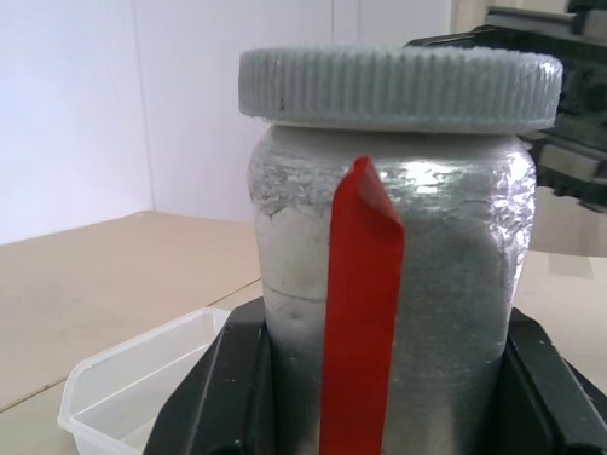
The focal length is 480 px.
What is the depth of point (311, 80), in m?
0.059
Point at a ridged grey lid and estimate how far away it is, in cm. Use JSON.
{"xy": [402, 87], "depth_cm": 5.7}
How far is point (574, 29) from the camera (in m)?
0.127
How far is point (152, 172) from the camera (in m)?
0.811
